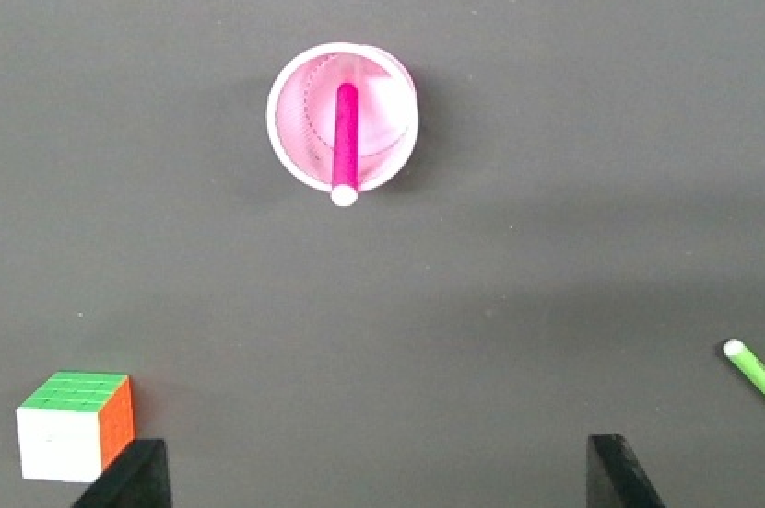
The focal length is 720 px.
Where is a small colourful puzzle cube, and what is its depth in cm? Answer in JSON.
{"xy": [74, 424], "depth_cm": 52.2}
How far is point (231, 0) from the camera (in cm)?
50.0
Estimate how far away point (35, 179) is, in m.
0.535
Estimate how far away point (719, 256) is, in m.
0.543
